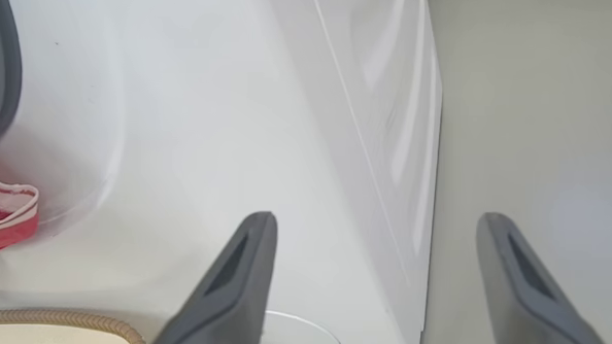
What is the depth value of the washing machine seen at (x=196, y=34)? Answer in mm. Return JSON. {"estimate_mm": 208}
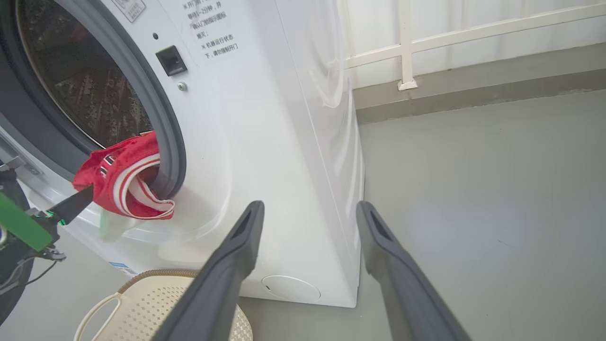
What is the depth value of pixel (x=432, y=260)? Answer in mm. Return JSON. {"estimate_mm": 434}
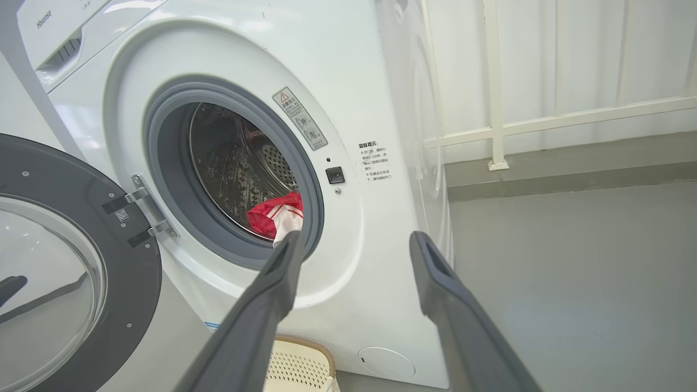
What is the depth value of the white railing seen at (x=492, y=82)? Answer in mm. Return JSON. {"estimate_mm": 866}
